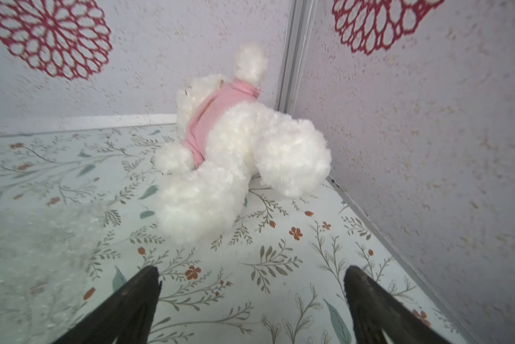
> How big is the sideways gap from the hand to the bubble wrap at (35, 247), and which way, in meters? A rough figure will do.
That's 0.23 meters to the left.
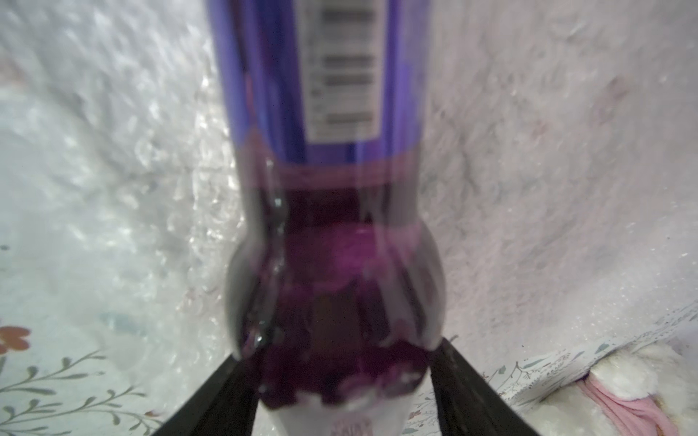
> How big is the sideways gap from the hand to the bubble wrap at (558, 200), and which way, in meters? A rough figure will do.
That's 0.10 meters to the right.
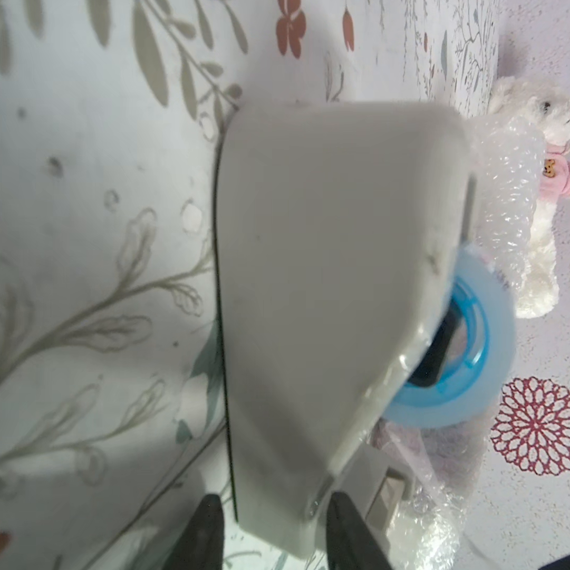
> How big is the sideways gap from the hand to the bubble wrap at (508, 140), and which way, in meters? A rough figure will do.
That's 0.14 meters to the right.
